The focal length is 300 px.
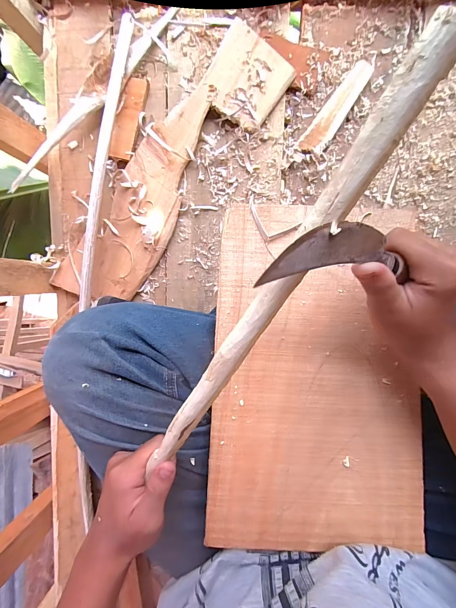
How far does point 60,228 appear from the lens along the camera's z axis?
1.599 ft

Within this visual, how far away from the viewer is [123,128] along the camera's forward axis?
45.3 cm

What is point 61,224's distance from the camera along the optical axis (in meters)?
0.486

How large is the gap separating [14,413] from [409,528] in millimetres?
490

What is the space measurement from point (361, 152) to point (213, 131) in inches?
15.11

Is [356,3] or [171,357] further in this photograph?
[356,3]

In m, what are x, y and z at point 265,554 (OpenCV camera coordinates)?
(0.035, 0.236, 0.283)

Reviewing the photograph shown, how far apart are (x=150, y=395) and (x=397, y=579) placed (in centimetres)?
26.6

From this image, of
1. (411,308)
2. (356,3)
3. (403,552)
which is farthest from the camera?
(356,3)

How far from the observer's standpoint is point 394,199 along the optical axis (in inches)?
17.46

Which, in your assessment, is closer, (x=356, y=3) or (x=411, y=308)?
(x=411, y=308)

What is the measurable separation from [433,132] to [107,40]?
498 millimetres

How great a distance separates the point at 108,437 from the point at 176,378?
0.090m

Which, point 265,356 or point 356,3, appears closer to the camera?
point 265,356

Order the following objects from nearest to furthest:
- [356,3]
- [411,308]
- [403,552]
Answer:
[411,308] → [403,552] → [356,3]

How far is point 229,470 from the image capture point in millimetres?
279

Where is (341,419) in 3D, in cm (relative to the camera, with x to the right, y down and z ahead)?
(10.7, 11.0, 28.5)

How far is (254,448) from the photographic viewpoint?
0.923 ft

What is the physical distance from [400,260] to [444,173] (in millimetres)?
339

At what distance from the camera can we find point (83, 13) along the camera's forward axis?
1.479 feet

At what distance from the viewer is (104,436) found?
0.952 ft

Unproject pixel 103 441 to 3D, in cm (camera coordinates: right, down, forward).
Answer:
(-12.2, 13.4, 29.3)

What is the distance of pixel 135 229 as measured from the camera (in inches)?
18.32
